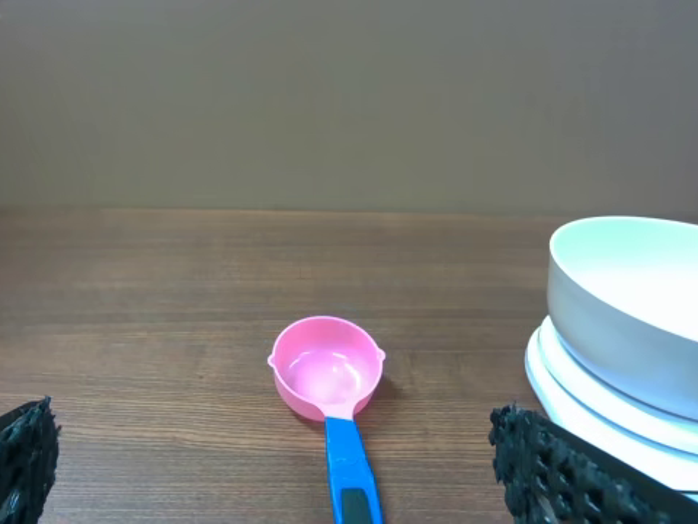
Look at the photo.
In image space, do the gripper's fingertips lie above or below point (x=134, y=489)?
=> above
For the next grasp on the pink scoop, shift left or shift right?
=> right
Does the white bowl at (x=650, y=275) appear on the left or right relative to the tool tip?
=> right
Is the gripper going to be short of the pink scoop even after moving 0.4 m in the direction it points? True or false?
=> false
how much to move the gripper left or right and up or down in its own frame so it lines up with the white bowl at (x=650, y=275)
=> 0.267 m to the right / 0.087 m down
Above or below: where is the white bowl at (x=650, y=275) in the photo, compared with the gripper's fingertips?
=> above
